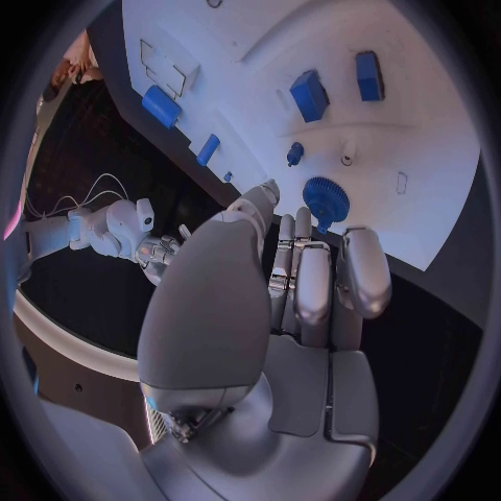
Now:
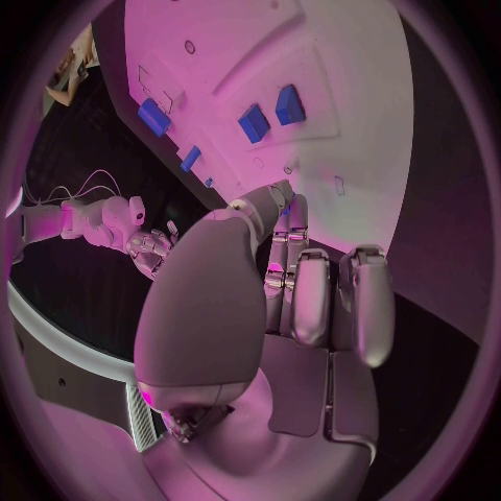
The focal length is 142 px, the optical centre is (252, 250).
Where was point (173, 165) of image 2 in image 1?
[185, 162]
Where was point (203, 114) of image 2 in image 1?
[224, 92]
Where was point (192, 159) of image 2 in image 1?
[209, 151]
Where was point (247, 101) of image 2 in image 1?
[300, 67]
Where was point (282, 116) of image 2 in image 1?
[365, 88]
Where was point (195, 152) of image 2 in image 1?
[213, 143]
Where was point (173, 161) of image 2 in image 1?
[185, 157]
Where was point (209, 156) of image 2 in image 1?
[229, 144]
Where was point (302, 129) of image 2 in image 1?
[372, 110]
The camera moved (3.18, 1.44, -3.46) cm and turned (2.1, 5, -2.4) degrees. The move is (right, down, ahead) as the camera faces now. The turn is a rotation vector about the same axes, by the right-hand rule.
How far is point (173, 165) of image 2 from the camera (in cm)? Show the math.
In image 1: (185, 162)
Lens distortion: too large to triangulate
Depth ~ 48.0 cm
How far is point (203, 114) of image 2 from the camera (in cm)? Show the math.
In image 1: (224, 92)
Lens distortion: too large to triangulate
Depth ~ 14.6 cm
